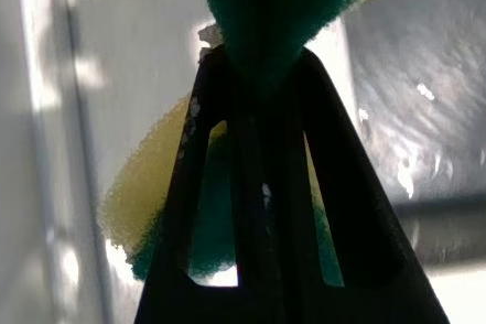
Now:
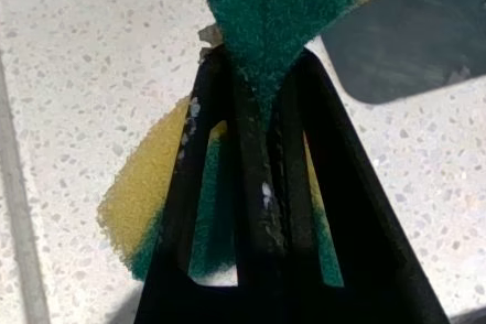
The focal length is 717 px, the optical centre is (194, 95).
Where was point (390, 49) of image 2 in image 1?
[450, 60]
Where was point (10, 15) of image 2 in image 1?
[97, 133]
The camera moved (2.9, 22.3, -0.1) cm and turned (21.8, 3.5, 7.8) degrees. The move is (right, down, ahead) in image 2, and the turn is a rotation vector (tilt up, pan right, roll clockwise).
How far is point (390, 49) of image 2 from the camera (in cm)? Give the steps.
Same point in image 1: (450, 60)
Lens distortion: small
Corrected for the turn = (450, 60) rotated by (-21.8, -3.5, -7.8) degrees = (424, 305)
Shift in y = 305 - 49 = 256 px
Pixels from centre = 305 - 95 = 210 px
Depth = (focal length × move down - pixels from centre × move ahead) / shift = (717 × 22.3 - 210 × (-0.1)) / 256 = (15989.1 - (-21)) / 256 = 16010.1 / 256 = 62.5 cm
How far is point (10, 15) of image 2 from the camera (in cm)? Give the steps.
Same point in image 1: (97, 133)
Lens distortion: small
Corrected for the turn = (97, 133) rotated by (-21.8, -3.5, -7.8) degrees = (66, 446)
Shift in y = 446 - 15 = 431 px
Pixels from centre = 446 - 95 = 351 px
Depth = (focal length × move down - pixels from centre × move ahead) / shift = (717 × 22.3 - 351 × (-0.1)) / 431 = (15989.1 - (-35.1)) / 431 = 16024.2 / 431 = 37.2 cm
